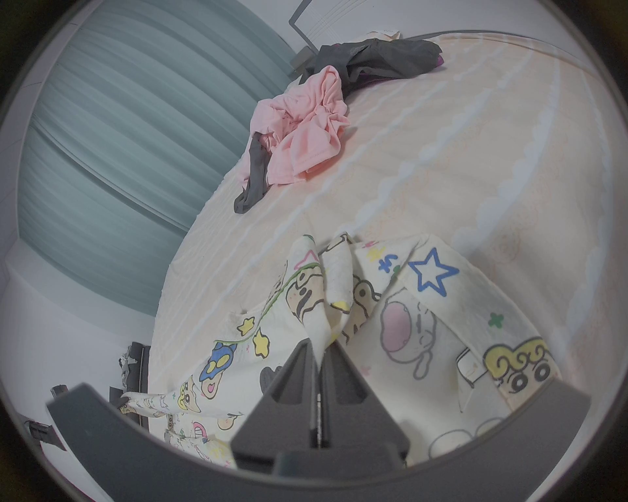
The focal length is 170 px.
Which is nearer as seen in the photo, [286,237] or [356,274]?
[356,274]

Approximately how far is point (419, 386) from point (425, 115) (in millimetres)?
256

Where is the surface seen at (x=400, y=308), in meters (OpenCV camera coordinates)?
(0.053, 0.035, 0.094)

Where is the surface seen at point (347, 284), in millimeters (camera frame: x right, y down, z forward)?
(19, 19, 94)

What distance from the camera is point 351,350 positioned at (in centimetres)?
10.1

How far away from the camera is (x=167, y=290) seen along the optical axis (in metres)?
0.74

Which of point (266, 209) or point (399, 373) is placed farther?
point (266, 209)

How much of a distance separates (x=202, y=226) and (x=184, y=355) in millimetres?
581

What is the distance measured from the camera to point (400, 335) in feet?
0.29

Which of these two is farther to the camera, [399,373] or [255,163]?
[255,163]

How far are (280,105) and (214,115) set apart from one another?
1155 mm

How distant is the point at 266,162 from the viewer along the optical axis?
30.9 cm

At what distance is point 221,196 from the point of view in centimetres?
67.5

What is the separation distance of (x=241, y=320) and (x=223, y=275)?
5.07 inches

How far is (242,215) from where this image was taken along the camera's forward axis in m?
0.34

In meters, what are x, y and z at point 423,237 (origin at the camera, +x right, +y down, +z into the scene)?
(0.064, -0.008, 0.088)

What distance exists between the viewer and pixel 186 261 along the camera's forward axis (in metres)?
0.61

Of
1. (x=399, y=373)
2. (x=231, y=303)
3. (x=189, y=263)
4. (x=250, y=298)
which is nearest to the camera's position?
(x=399, y=373)

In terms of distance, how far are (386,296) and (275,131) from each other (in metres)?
0.32

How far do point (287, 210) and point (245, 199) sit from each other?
141 mm

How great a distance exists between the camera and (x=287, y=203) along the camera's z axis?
23.6 cm

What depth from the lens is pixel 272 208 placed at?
25.9cm

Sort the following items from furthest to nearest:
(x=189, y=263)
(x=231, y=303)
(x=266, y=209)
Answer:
1. (x=189, y=263)
2. (x=266, y=209)
3. (x=231, y=303)
